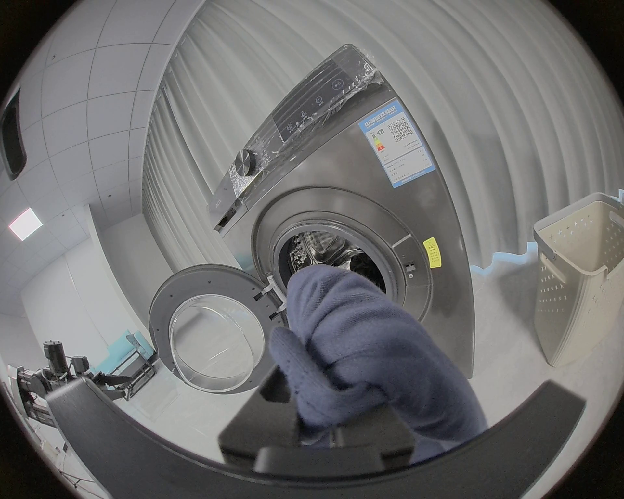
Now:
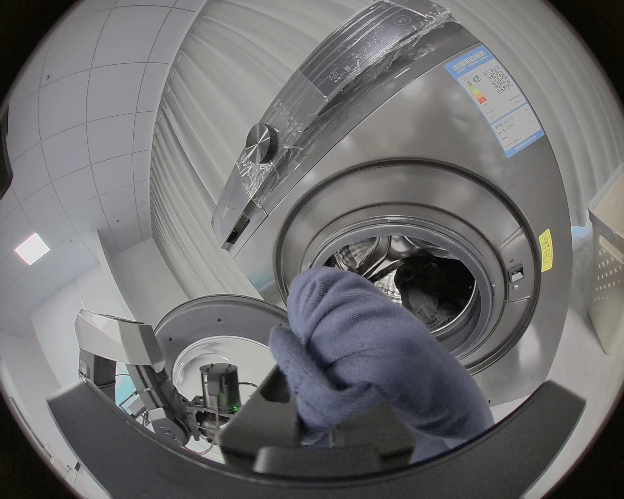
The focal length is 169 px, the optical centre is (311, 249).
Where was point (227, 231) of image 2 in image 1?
[219, 217]
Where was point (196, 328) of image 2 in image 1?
[192, 288]
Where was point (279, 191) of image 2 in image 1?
[256, 195]
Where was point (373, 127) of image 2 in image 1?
[311, 164]
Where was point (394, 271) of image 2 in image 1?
[350, 259]
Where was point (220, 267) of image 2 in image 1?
[208, 245]
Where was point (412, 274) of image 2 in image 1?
[362, 262]
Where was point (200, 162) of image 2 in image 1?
[196, 145]
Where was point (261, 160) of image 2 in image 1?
[245, 174]
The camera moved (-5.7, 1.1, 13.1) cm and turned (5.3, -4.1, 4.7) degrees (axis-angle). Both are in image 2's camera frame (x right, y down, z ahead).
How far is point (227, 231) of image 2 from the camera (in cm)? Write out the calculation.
Same point in image 1: (219, 217)
Lens distortion: too large to triangulate
Depth by eye ≈ 35.4 cm
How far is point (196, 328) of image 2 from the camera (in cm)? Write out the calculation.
Same point in image 1: (192, 288)
Lens distortion: too large to triangulate
Depth by eye ≈ 28.8 cm
